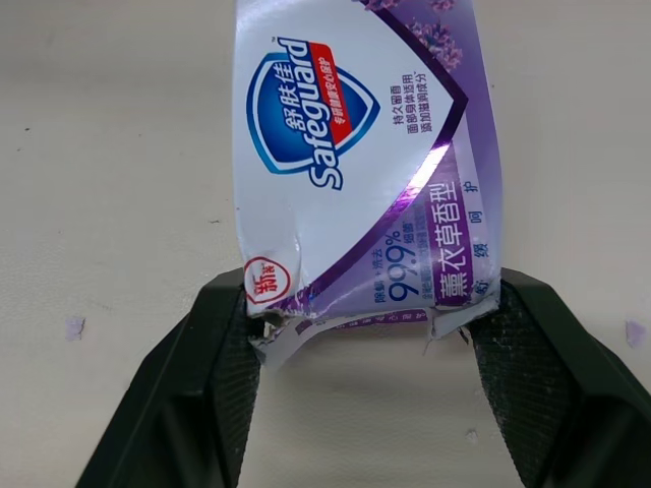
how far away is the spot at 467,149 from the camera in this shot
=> Approx. 80 millimetres
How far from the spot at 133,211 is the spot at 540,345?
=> Approx. 110 millimetres
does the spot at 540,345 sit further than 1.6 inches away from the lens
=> Yes
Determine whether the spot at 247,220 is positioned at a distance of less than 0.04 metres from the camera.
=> No
